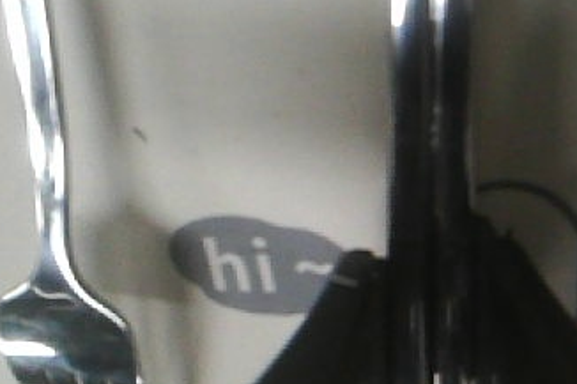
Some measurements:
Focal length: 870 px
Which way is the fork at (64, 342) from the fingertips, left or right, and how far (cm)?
5.7 centimetres left.
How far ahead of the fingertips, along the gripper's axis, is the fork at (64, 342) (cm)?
1.2 centimetres.
